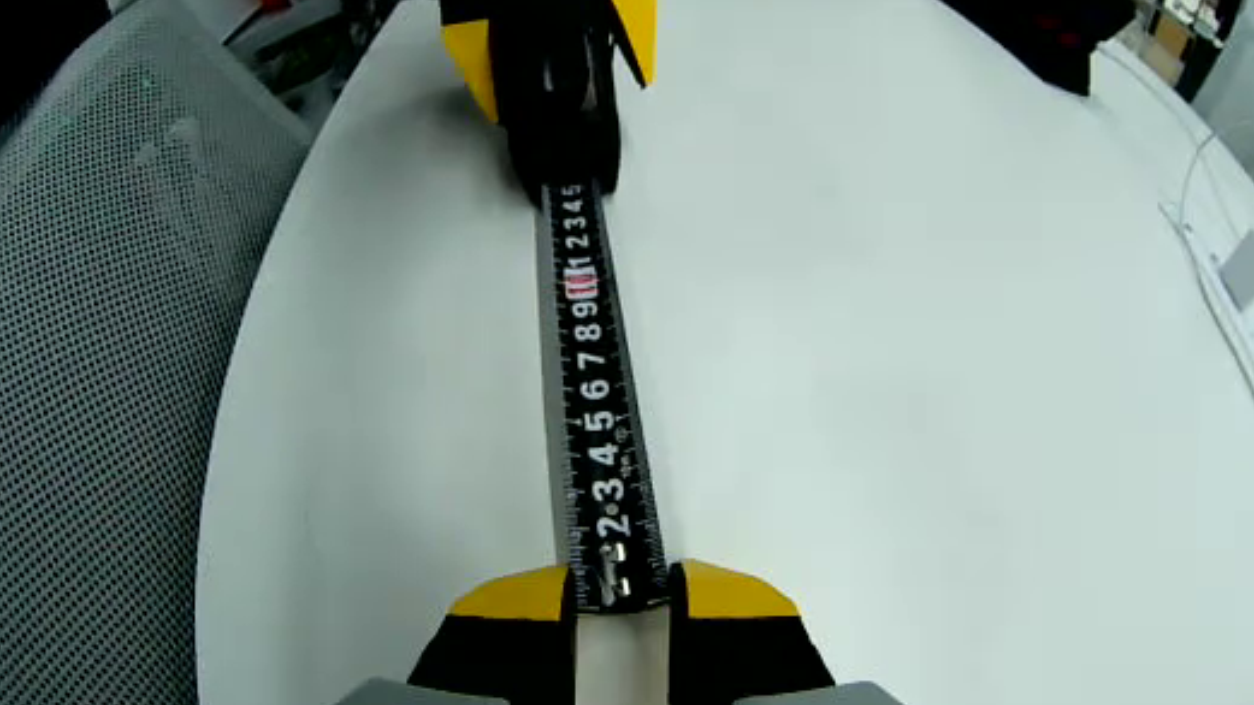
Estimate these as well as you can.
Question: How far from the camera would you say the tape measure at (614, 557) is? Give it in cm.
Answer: Approx. 12 centimeters

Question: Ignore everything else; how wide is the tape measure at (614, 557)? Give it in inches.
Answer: Approx. 1 inch

